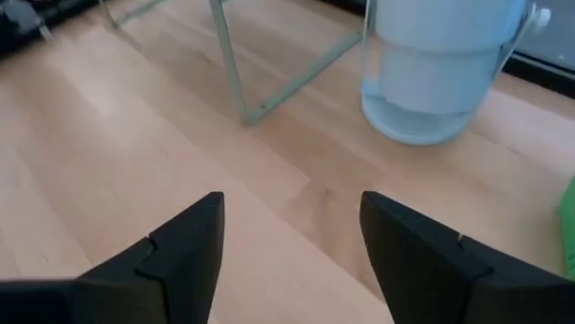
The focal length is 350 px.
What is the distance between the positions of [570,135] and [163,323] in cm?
39.9

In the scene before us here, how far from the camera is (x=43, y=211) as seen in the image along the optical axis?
32.1 centimetres

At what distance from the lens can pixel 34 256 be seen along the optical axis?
0.966ft

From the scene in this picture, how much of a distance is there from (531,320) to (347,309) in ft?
0.738

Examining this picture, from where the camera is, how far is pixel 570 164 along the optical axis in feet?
1.047

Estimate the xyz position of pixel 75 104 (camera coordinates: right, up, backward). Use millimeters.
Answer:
(-259, 70, -406)

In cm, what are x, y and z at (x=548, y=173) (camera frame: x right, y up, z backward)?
(22.6, -0.9, -31.5)

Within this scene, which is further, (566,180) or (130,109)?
(130,109)

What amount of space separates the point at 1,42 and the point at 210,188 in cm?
41.0

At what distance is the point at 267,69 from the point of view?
0.421 m

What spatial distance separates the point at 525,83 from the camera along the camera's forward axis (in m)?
0.379

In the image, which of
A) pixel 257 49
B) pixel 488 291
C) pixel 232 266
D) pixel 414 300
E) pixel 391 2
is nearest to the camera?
pixel 488 291

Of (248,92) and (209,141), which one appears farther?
(248,92)

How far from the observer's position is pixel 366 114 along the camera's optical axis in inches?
14.18

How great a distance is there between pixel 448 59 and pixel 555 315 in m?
0.250

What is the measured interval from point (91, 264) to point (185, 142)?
143 millimetres

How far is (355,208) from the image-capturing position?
307 millimetres

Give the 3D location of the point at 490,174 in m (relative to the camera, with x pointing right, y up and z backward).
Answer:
(0.178, -0.011, -0.318)

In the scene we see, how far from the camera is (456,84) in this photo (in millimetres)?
277

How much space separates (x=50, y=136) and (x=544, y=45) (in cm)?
56.9

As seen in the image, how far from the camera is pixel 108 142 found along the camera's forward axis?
14.46 inches

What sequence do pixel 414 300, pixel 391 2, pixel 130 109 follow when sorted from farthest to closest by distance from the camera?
pixel 130 109 > pixel 391 2 > pixel 414 300

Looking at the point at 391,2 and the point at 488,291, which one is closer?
the point at 488,291
